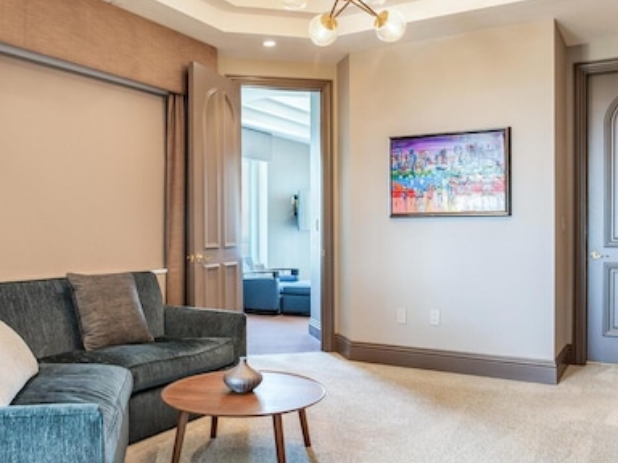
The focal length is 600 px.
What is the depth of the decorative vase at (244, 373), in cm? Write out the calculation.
Opposite edges: (228, 390), (253, 367)
Actual size ≈ 15.2 cm
Size in pixels = √((253 − 228)² + (390 − 367)²) = 34 px
Distance = focal length × actual size / size in pixels = 600 × 15.2 / 34 = 268.2 cm
